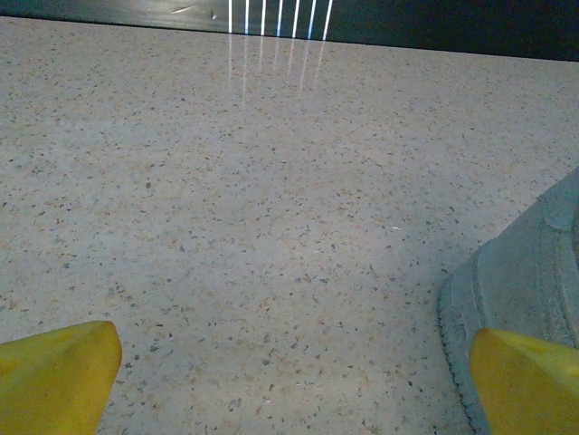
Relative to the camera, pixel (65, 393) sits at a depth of 3.0 inches.
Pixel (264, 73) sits 13.7 inches from the camera.
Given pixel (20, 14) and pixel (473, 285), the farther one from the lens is pixel (20, 14).
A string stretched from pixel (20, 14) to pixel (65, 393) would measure 17.9 inches.
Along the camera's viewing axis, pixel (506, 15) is 16.8 inches out.
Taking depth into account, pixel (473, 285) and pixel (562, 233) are 2.1 inches apart.
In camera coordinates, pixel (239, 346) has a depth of 6.7 inches.
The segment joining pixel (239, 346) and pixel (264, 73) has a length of 10.7 inches.
